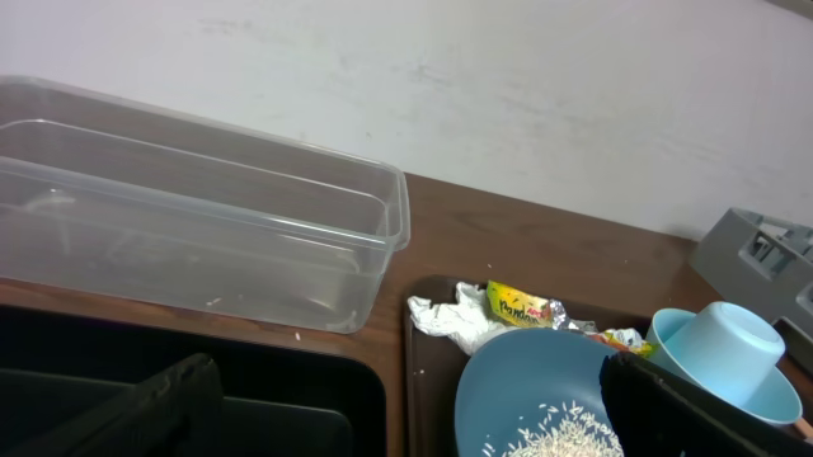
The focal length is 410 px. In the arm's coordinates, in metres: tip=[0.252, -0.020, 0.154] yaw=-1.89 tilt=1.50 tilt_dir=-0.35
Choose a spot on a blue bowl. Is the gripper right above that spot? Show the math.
Blue bowl: pixel (535, 367)
Spot straight below the gripper: below the image
Gap right in the image ≈ 0.137 m
Gap up in the image ≈ 0.141 m
Image right, in the arm's axes = (cos(yaw), sin(yaw)) = (cos(-1.89), sin(-1.89)) = (-0.314, -0.949)
Image up, in the arm's axes = (-sin(yaw), cos(yaw)) = (0.949, -0.314)
Move = gap right × image right + gap up × image up = 0.137 × (-0.314, -0.949) + 0.141 × (0.949, -0.314) = (0.091, -0.174) m
Target = tip + move = (0.252, -0.020) + (0.091, -0.174) = (0.343, -0.194) m
Length of the move = √(0.091² + (-0.174)²) = 0.196 m
Lined up (within 0.02 m)? 0.196 ≥ 0.02, so no
